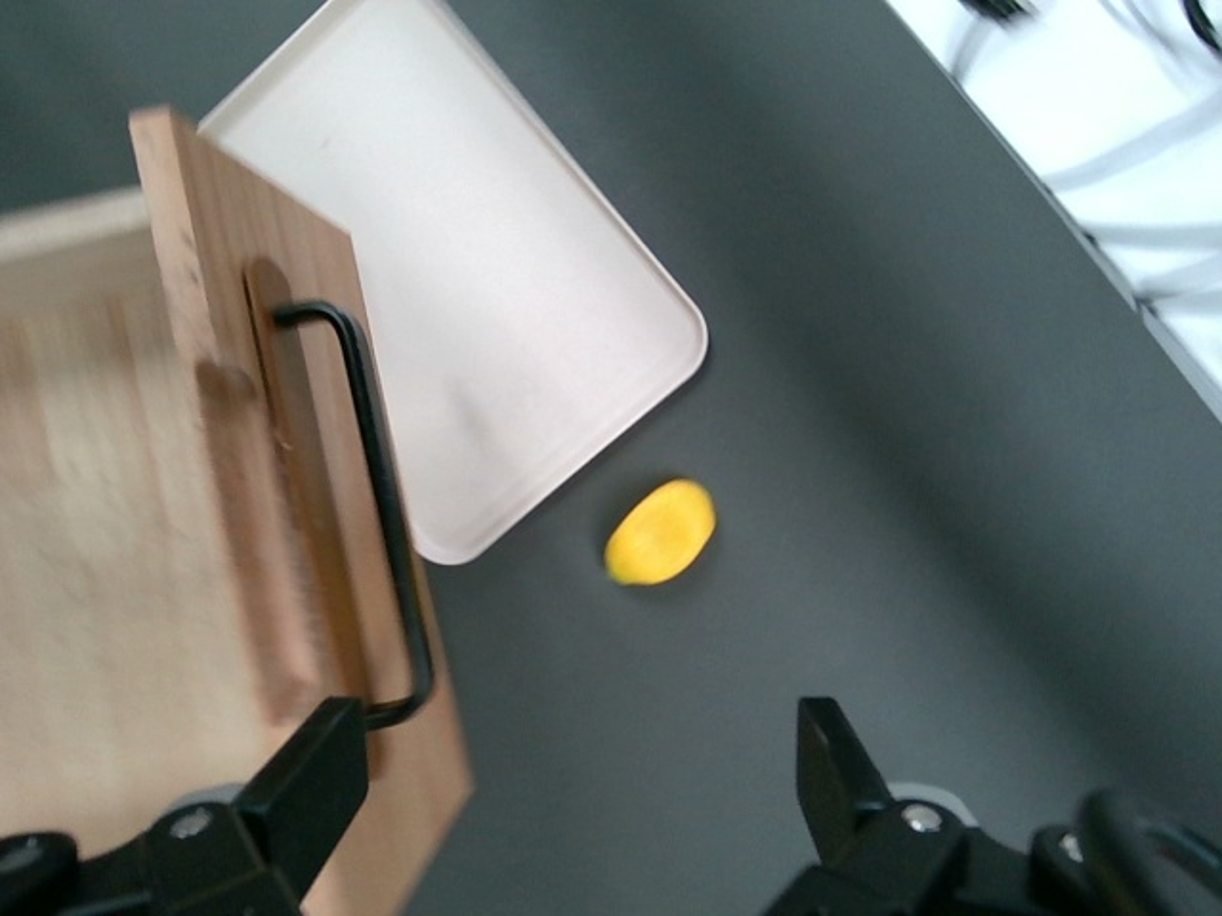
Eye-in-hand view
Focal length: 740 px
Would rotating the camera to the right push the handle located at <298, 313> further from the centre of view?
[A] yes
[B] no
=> [A]
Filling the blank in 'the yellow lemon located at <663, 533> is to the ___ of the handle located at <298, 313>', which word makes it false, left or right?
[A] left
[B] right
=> [A]
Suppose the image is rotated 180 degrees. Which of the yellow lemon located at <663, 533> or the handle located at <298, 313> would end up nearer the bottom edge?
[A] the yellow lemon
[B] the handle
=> [B]
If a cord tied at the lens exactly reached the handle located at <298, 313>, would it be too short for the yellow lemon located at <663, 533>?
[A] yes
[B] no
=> [A]
